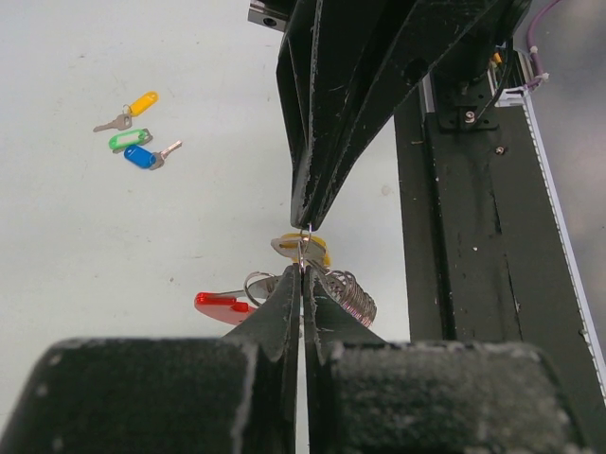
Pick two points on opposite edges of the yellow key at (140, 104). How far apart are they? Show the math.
True span ≈ 4.6 cm
Edges: (129, 113), (156, 93)
Span in pixels = √((156 − 129)² + (113 − 93)²) = 34 px
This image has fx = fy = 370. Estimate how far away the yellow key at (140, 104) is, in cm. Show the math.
Distance from the camera = focal length × true span ÷ span in pixels = 370 × 4.6 ÷ 34 = 50.1 cm
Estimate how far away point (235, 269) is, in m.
0.40
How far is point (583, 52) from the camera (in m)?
0.49
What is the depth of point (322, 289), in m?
0.11
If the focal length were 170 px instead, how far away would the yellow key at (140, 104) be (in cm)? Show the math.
Distance from the camera = focal length × true span ÷ span in pixels = 170 × 4.6 ÷ 34 = 23.0 cm
